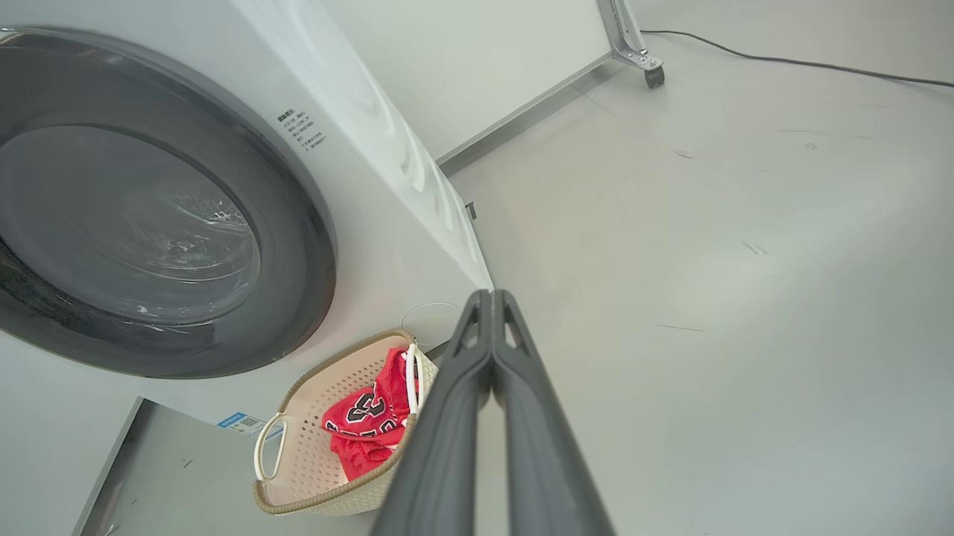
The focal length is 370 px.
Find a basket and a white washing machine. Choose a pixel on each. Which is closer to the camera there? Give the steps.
Basket: pixel (302, 473), depth ≈ 57.0 cm
White washing machine: pixel (236, 231), depth ≈ 48.1 cm
Comparison: 48.1 < 57.0
Closer to the camera: white washing machine
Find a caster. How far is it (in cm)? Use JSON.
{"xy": [654, 75], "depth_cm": 85.5}
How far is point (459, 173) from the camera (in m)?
1.136
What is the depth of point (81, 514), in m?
0.953
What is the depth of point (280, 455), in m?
0.558
